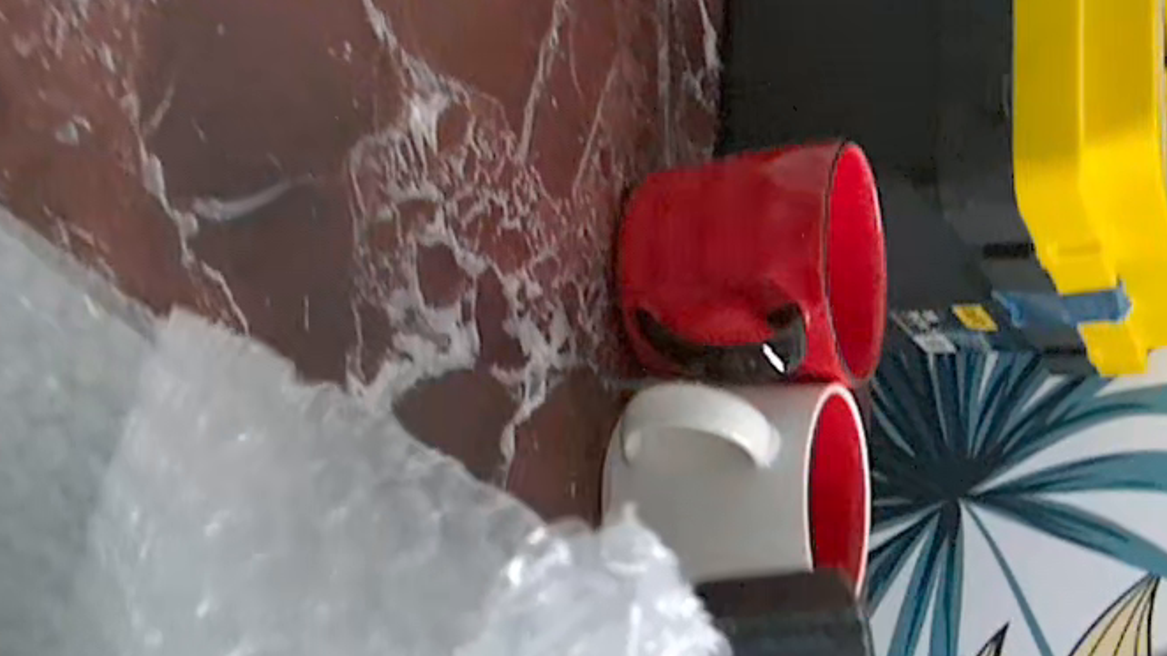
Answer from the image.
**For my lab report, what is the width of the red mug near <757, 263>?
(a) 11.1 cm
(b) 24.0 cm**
(a) 11.1 cm

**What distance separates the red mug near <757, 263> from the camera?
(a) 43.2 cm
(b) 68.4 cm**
(a) 43.2 cm

